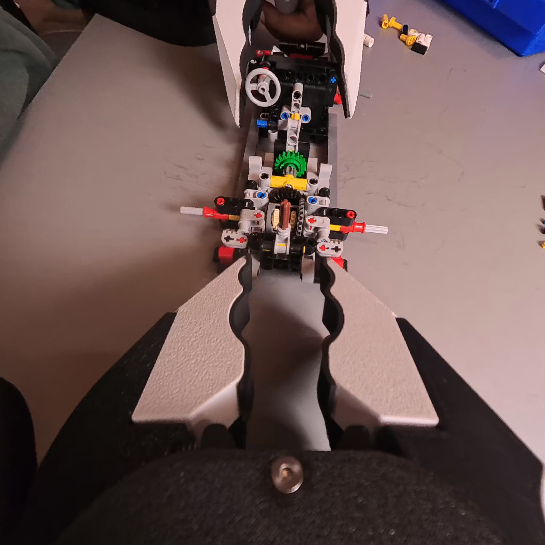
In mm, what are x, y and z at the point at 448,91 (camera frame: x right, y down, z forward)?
(182, -184, 275)

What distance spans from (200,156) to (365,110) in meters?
0.16

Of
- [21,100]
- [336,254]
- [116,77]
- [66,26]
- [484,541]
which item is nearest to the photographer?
[484,541]

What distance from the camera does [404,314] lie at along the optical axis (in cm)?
16.5

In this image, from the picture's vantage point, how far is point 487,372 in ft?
0.49

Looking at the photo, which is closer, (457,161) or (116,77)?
(457,161)

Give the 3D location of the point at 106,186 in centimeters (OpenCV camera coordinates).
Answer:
(-12.1, -6.3, 21.0)

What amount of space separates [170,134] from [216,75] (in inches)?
3.60

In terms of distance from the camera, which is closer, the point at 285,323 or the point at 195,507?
the point at 195,507

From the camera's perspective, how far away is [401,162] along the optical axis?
0.23 m

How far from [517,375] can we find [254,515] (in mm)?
184

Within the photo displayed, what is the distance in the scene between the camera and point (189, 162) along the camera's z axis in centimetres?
22.3

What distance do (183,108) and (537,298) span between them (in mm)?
314

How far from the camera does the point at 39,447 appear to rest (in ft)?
0.44

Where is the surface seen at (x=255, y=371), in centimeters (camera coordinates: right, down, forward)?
(-0.8, 5.6, 15.0)

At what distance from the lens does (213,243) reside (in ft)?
0.62

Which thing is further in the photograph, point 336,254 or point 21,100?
point 21,100

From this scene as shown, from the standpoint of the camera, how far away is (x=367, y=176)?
0.22 meters

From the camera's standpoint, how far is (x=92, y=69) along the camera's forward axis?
0.28m

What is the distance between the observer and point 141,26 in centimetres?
30.3

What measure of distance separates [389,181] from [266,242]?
0.13m

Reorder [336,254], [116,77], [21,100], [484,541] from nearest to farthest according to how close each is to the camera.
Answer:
[484,541]
[336,254]
[21,100]
[116,77]

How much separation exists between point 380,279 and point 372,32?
0.33 metres
